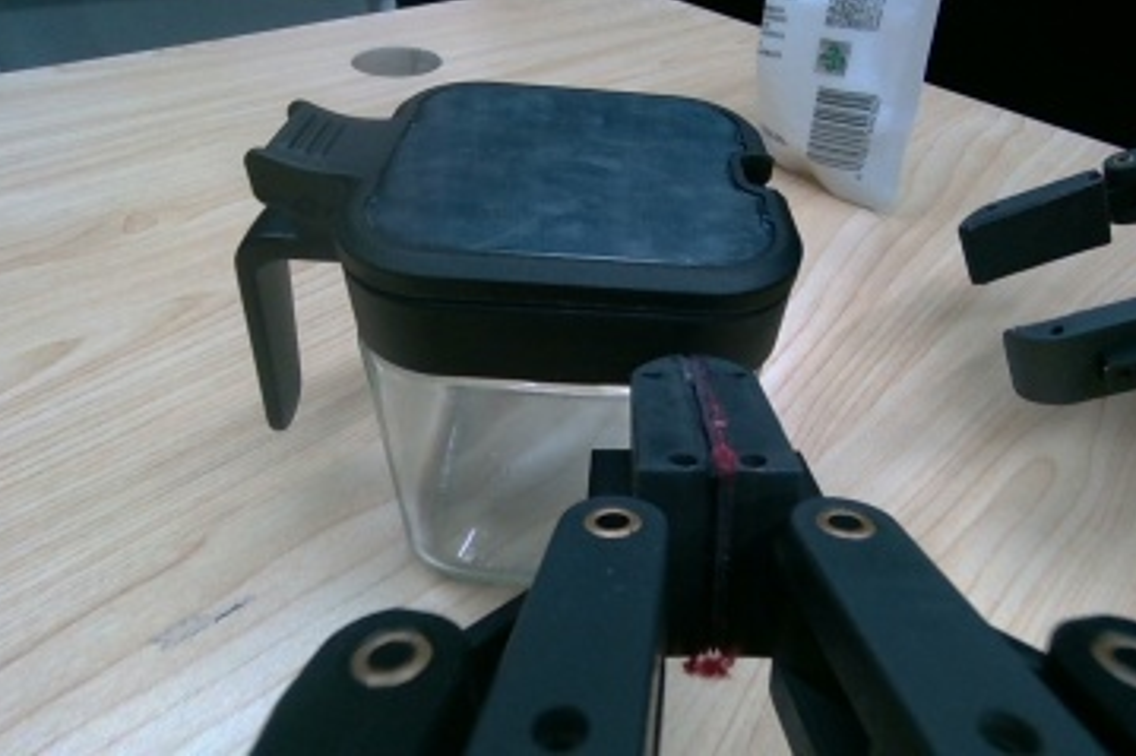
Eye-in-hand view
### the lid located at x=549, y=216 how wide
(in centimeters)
8.7 cm wide.

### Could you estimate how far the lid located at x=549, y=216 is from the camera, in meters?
The depth is 0.110 m.

